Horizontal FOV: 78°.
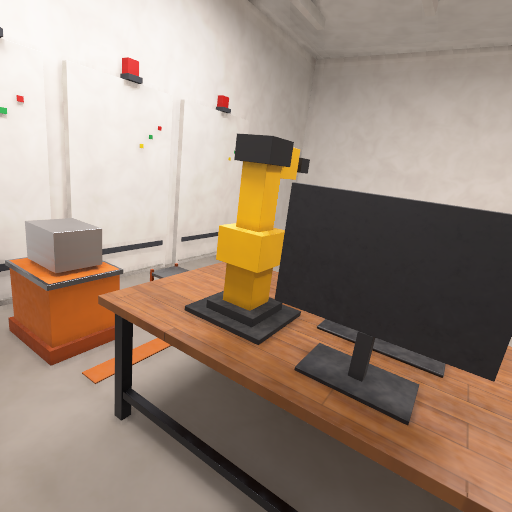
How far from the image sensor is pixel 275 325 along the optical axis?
160.4 centimetres

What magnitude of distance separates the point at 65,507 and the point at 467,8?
6462 millimetres

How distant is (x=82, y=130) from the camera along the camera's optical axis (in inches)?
127.28

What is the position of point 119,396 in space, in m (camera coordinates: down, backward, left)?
(0.830, -1.876, 0.807)

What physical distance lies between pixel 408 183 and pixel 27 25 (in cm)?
614.1

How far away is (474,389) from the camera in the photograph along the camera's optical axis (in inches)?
52.49

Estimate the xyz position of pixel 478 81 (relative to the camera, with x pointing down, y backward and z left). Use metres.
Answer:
(-2.990, -5.439, -3.812)

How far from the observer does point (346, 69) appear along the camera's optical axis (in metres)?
6.58

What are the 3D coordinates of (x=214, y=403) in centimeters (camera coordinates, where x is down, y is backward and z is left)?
(99.6, -214.5, 28.0)

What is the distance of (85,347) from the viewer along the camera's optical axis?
2.50 metres

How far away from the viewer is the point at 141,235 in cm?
415.6

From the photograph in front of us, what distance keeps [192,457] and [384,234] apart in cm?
155.2

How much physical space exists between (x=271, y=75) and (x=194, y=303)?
536.1cm

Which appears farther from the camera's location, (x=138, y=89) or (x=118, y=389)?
(x=138, y=89)

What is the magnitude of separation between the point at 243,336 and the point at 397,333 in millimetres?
675

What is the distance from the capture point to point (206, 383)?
7.636 feet

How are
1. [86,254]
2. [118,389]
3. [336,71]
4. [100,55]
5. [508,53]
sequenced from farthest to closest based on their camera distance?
1. [336,71]
2. [508,53]
3. [100,55]
4. [86,254]
5. [118,389]

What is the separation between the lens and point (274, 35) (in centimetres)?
551.9

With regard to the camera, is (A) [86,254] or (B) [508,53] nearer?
(A) [86,254]

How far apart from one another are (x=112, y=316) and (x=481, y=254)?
259.9cm

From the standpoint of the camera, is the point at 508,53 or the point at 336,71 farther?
the point at 336,71

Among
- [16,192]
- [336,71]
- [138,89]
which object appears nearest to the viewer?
[16,192]

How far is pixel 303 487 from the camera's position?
1649mm
